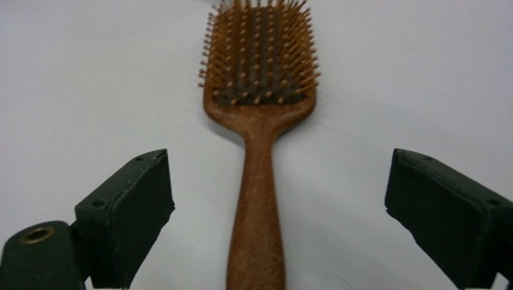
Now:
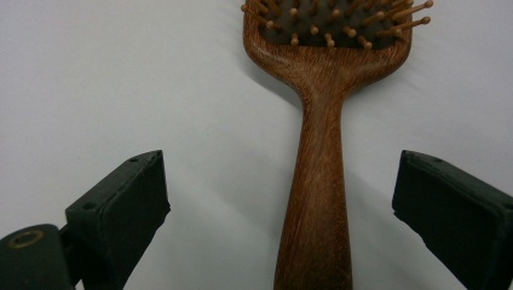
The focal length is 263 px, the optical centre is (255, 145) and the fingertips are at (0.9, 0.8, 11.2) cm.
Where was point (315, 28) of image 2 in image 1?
[245, 93]
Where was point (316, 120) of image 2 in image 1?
[252, 152]
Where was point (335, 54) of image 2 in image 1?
[264, 109]
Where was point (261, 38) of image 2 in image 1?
[215, 102]
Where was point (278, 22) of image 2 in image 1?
[224, 91]
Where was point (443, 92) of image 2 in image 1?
[347, 129]
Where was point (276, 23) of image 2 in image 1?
[221, 92]
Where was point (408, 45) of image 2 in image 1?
[313, 99]
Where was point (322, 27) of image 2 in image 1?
[253, 93]
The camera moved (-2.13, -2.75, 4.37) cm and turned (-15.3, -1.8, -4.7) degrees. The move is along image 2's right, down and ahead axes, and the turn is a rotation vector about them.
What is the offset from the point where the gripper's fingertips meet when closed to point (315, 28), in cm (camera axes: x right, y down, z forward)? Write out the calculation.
In image 1: (245, 93)
Lens distortion: small
Corrected for the turn = (245, 93) rotated by (15.3, 1.8, 4.7) degrees = (261, 14)
Parallax in x = 261 - 315 = -54 px
Pixels from centre = 261 - 255 = 6 px
Depth = (focal length * move right - pixels from centre * move ahead) / parallax = (263 * (-2.13) - 6 * 4.37) / (-54) = (-560.19 - 26.22) / (-54) = -586.41 / (-54) = 10.9 cm
Right of the camera = (x - centre x) * depth / focal length = (315 - 255) * 10.9 / 263 = 2.5 cm
Down from the camera = (y - centre y) * depth / focal length = (28 - 145) * 10.9 / 263 = -4.8 cm
From the fingertips = (right, down, depth) - fingertips = (2.5, -4.8, 10.9) - (0.9, 0.8, 11.2) = (1.6, -5.6, -0.3) cm
Between the fingers? no
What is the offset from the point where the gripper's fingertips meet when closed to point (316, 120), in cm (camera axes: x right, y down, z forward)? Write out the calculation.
In image 1: (252, 152)
Lens distortion: small
Corrected for the turn = (252, 152) rotated by (15.3, 1.8, 4.7) degrees = (263, 81)
Parallax in x = 263 - 316 = -53 px
Pixels from centre = 263 - 255 = 8 px
Depth = (focal length * move right - pixels from centre * move ahead) / parallax = (263 * (-2.13) - 8 * 4.37) / (-53) = (-560.19 - 34.96) / (-53) = -595.15 / (-53) = 11.2 cm
Right of the camera = (x - centre x) * depth / focal length = (316 - 255) * 11.2 / 263 = 2.6 cm
Down from the camera = (y - centre y) * depth / focal length = (120 - 145) * 11.2 / 263 = -1.1 cm
From the fingertips = (right, down, depth) - fingertips = (2.6, -1.1, 11.2) - (0.9, 0.8, 11.2) = (1.7, -1.9, 0.0) cm
Between the fingers? no
